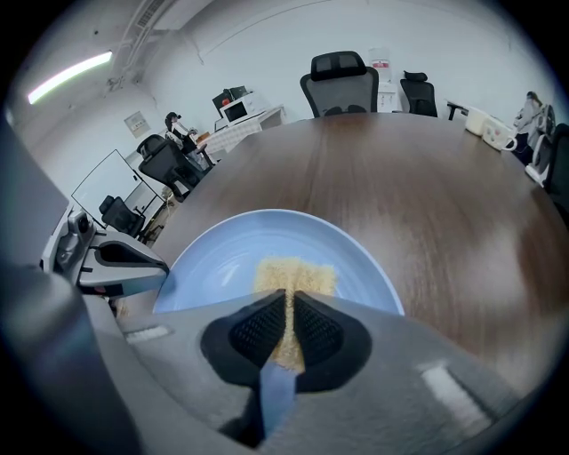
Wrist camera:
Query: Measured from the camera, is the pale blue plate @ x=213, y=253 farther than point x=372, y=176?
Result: No
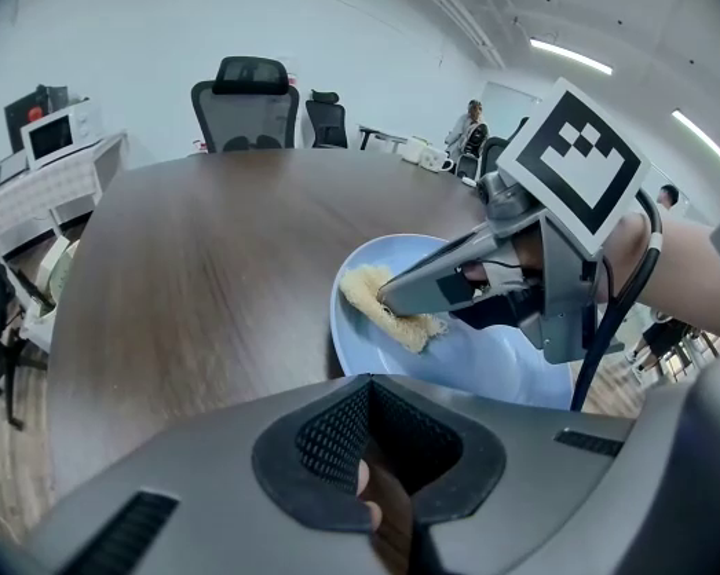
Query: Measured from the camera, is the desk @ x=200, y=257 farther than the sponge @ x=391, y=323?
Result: Yes
